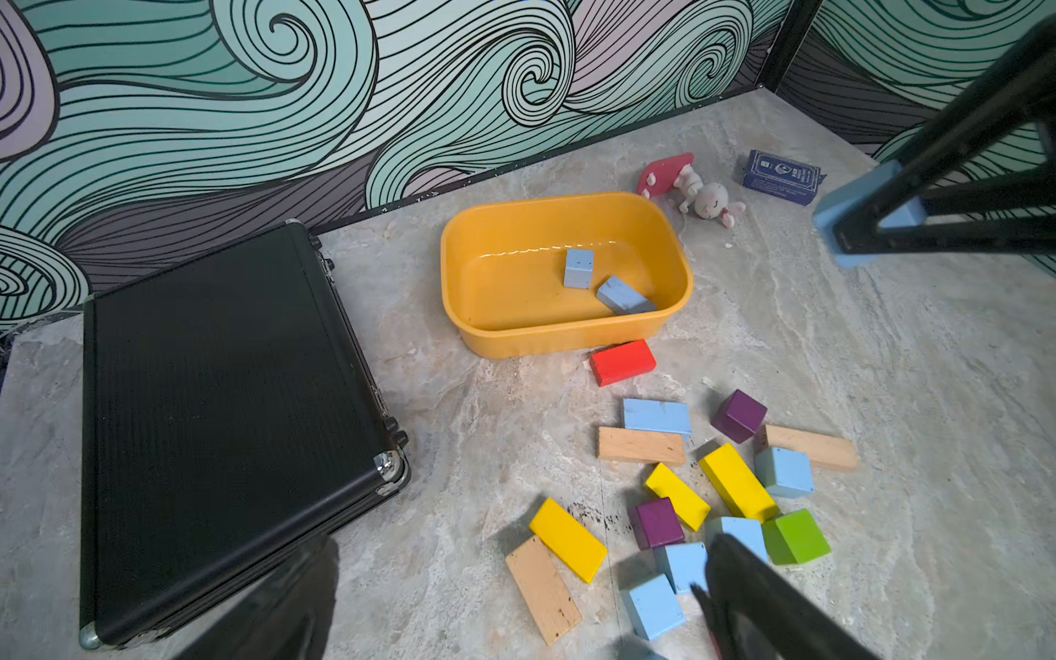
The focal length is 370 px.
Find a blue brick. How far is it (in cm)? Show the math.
Location: (650, 601)
Opposite edges: (631, 619), (676, 598)
Size in pixels = sqrt((676 - 631)**2 + (619 - 598)**2) = 50 px
Actual size ~ 3.5 cm
Distance = focal length * actual size / size in pixels = 370 * 3.5 / 50 = 25.9 cm
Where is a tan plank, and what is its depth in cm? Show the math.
Location: (555, 612)
Opposite edges: (525, 599), (562, 580)
Size in pixels = sqrt((562 - 525)**2 + (599 - 580)**2) = 42 px
Actual size ~ 2.9 cm
Distance = focal length * actual size / size in pixels = 370 * 2.9 / 42 = 25.5 cm
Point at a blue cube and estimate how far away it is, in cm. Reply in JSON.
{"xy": [782, 466], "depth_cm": 30.7}
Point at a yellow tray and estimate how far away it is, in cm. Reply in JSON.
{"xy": [515, 312], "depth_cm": 41.8}
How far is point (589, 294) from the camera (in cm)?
43.0
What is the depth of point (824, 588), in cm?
29.0
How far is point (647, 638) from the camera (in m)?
0.253
